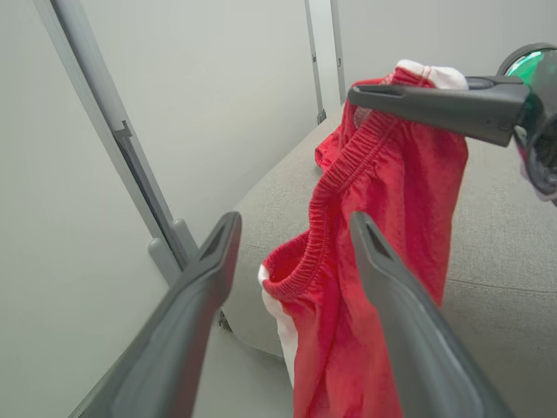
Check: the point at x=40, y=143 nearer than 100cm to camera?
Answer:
yes
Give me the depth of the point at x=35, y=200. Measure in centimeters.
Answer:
approximately 48.2cm
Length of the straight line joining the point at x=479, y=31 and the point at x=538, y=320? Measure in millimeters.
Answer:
approximately 1198mm
